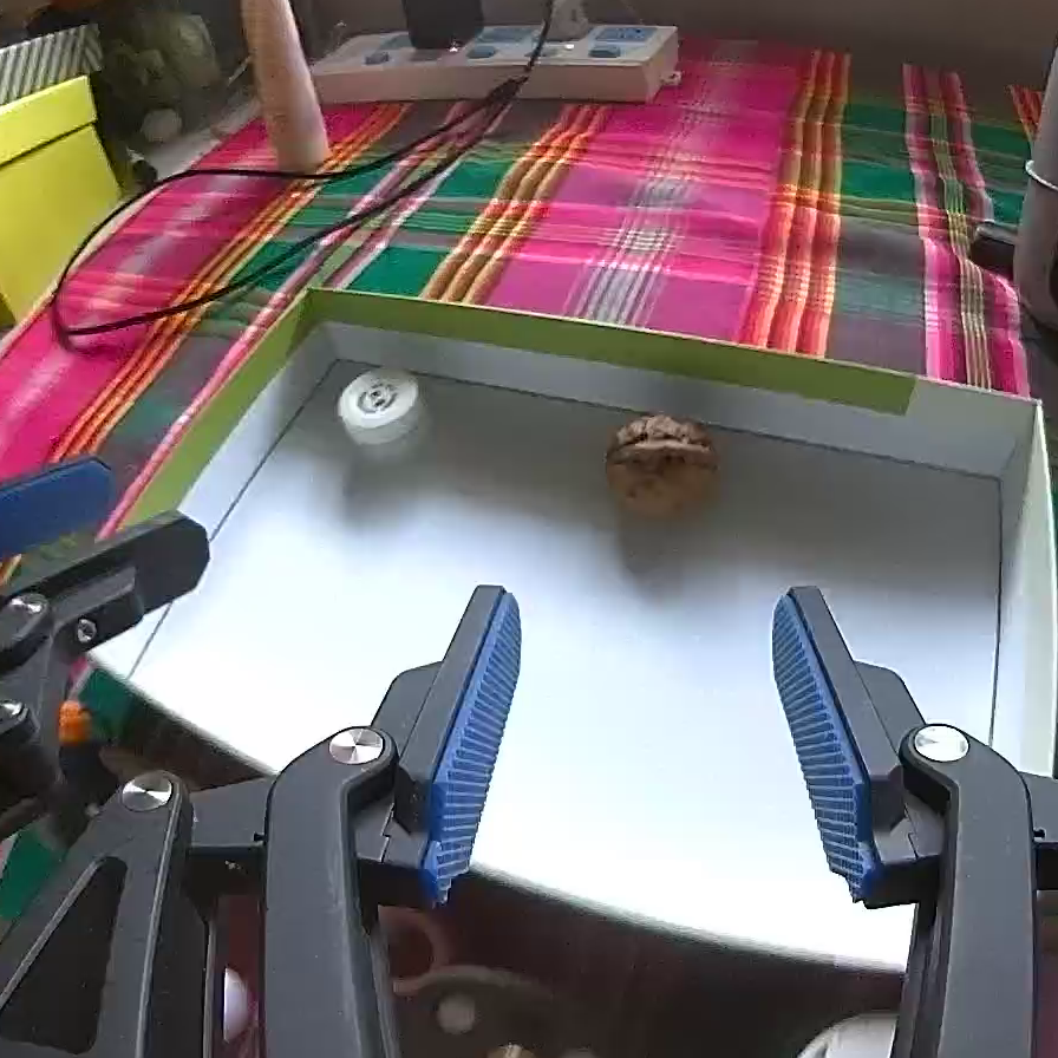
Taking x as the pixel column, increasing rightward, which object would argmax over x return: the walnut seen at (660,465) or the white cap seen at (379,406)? the walnut
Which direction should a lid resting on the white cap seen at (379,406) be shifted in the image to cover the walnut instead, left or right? right
